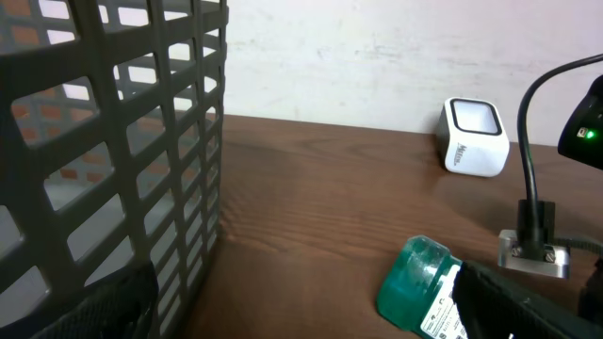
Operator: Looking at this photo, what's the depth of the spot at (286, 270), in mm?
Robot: 297 millimetres, roughly.
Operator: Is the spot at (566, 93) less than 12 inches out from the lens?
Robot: No.
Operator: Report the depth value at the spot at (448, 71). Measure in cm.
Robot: Its depth is about 53.6 centimetres.
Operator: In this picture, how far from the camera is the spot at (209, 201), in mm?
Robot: About 252 millimetres.
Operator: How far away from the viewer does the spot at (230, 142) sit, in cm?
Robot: It's about 50.6 centimetres away.
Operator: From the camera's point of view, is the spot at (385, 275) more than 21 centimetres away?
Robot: Yes.
